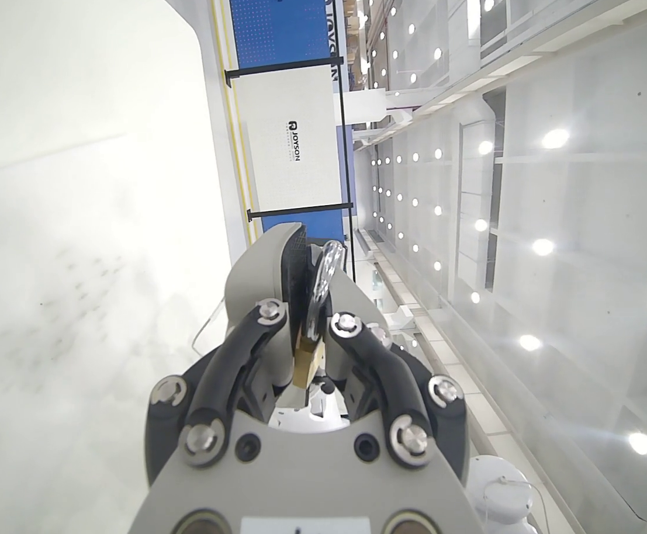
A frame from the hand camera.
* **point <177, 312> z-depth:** 38 cm
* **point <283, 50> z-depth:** 246 cm
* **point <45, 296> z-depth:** 19 cm
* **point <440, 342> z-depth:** 619 cm
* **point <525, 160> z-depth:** 426 cm
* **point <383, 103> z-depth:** 557 cm
